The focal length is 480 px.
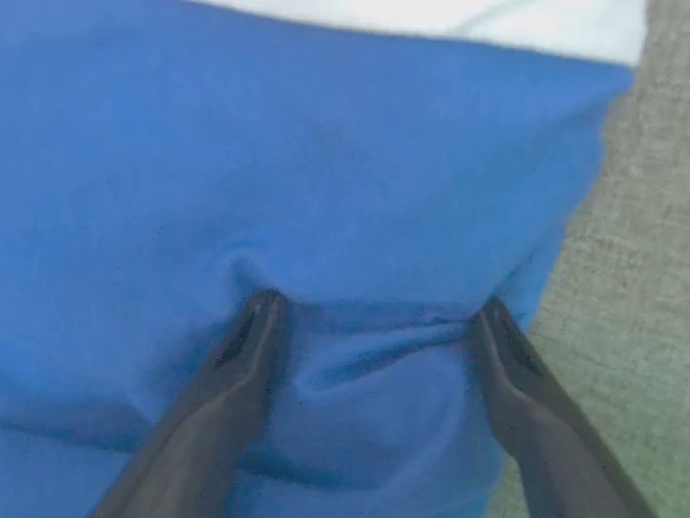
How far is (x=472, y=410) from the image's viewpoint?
89mm

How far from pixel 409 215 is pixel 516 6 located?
4.0cm

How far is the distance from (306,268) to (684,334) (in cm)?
6.9

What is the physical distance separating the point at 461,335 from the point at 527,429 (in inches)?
0.87

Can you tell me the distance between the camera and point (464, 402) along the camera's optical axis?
89mm

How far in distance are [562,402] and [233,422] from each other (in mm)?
54

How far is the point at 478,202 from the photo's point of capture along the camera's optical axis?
0.084 m

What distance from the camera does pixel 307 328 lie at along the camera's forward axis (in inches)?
3.86

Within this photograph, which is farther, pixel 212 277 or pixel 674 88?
pixel 212 277

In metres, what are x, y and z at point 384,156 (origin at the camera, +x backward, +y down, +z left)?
(-0.086, -0.019, -0.007)

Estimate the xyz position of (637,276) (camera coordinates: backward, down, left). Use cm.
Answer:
(-8.3, 0.3, -5.3)

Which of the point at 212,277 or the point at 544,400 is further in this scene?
the point at 212,277

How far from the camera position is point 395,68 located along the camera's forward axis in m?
0.086

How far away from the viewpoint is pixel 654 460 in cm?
8.4

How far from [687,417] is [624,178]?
0.143 ft

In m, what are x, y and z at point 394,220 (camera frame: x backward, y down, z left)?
(-0.087, -0.007, -0.009)

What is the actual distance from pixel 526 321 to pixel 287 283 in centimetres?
4.8

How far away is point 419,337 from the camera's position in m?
0.092

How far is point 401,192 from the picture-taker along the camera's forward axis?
8.5 cm

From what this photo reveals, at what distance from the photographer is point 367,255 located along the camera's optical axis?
0.295 ft
